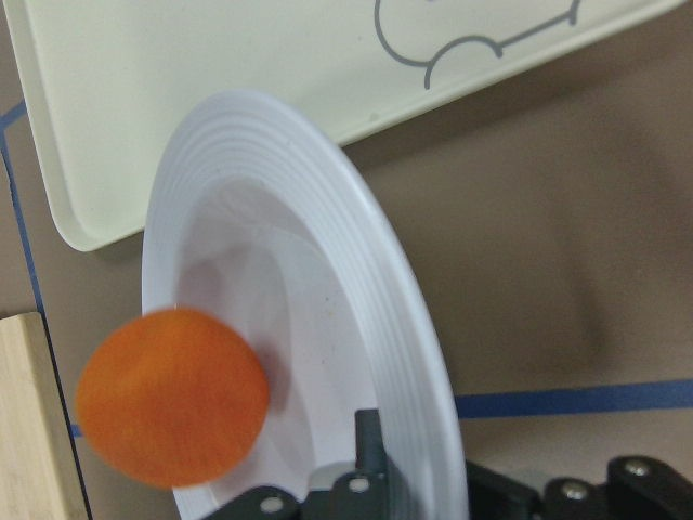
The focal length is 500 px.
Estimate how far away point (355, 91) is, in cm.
21.8
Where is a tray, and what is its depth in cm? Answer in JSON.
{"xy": [114, 70], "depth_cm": 30.1}
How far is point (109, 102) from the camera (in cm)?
30.7
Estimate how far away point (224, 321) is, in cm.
25.0
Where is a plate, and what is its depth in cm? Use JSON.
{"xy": [267, 233], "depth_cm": 21.1}
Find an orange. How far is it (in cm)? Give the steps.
Position in the image: (174, 389)
Opposite edges: (95, 351), (251, 445)
Size in the image = sqrt((251 - 95)^2 + (445 - 351)^2) = 182 px
Actual size: about 8.4 cm
Distance = focal length * actual size / size in the image = 500 * 8.4 / 182 = 23.1 cm
